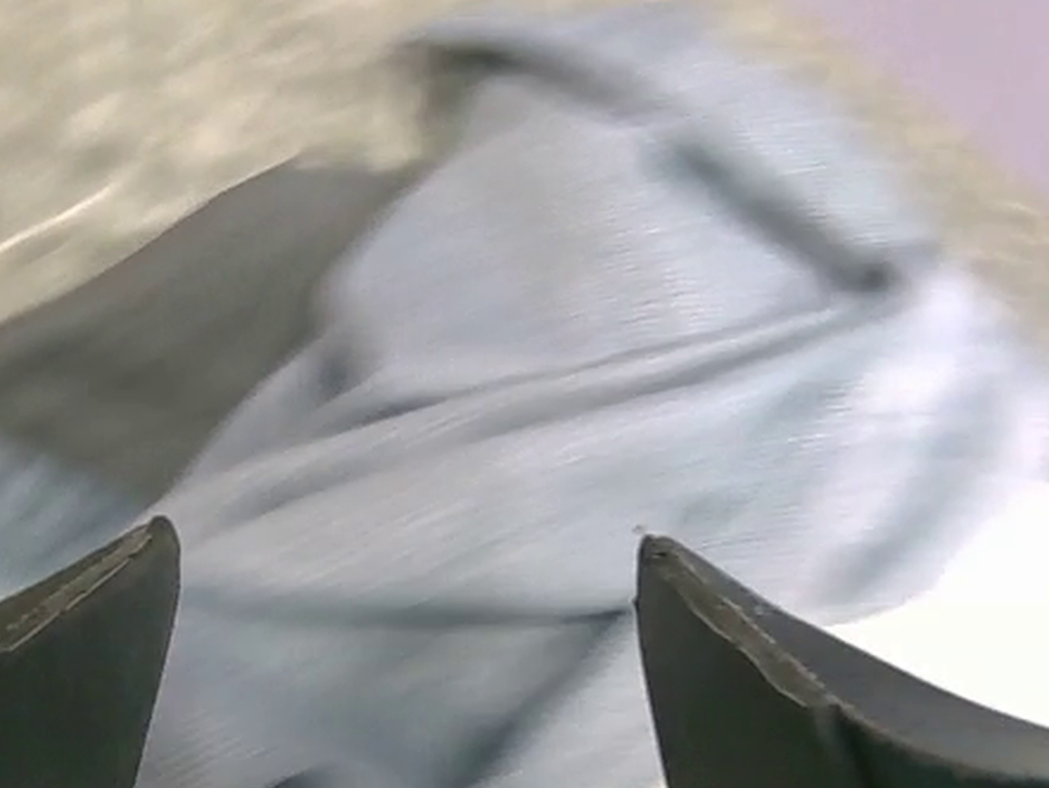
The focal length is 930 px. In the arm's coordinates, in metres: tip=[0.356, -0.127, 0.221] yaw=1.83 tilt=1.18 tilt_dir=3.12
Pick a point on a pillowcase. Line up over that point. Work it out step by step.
Pillowcase: pixel (589, 340)
Where the gripper would land: (215, 579)
Error right in the image: about 0.088 m
Error up in the image: about 0.068 m
Image right, in the arm's axes = (cos(yaw), sin(yaw)) = (cos(1.83), sin(1.83)) = (-0.256, 0.967)
Image up, in the arm's axes = (-sin(yaw), cos(yaw)) = (-0.967, -0.256)
Move = error right * image right + error up * image up = 0.088 * (-0.256, 0.967) + 0.068 * (-0.967, -0.256) = (-0.088, 0.068) m
Goal = tip + move = (0.356, -0.127) + (-0.088, 0.068) = (0.268, -0.059) m
Length of the move = sqrt((-0.088)^2 + 0.068^2) = 0.111 m
Lined up before the move (within 0.02 m)? 0.111 >= 0.02, so no
